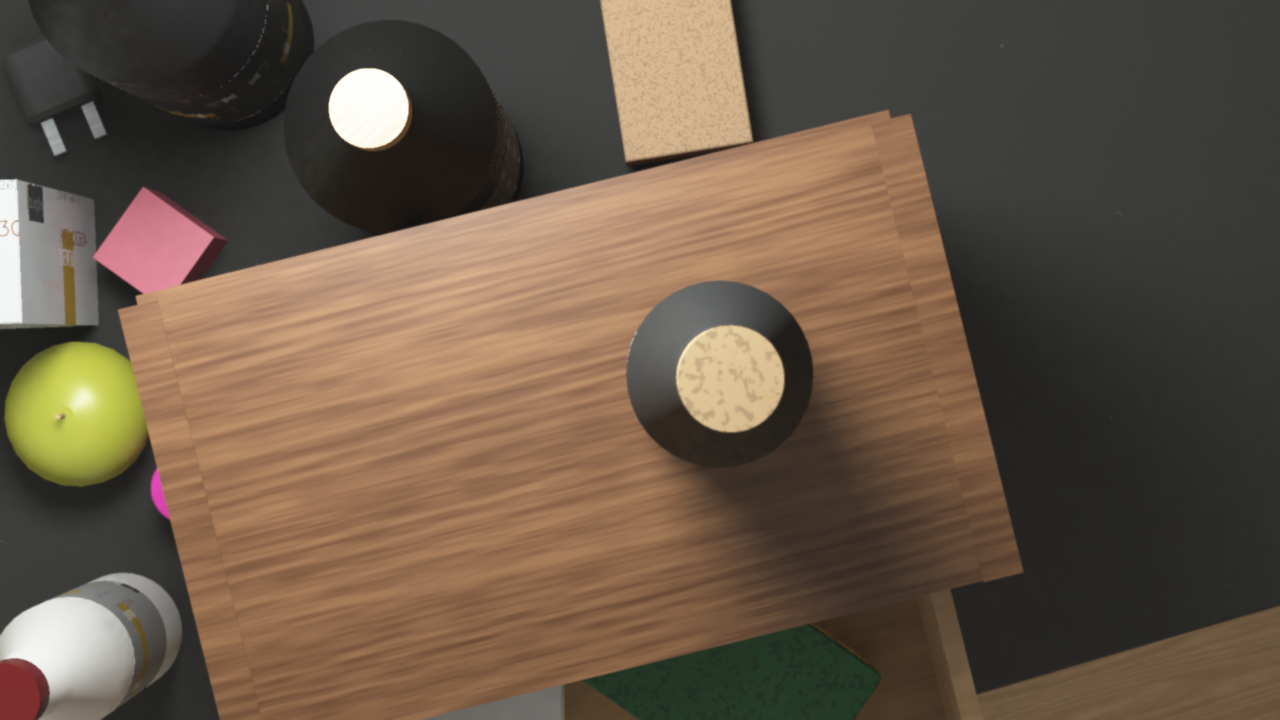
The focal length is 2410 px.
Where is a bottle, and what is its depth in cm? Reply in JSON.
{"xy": [719, 374], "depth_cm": 67.8}
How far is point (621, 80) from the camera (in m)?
1.195
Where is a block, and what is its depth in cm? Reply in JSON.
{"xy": [159, 244], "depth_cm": 118.4}
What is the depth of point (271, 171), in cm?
122.6
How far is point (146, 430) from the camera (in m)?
1.189
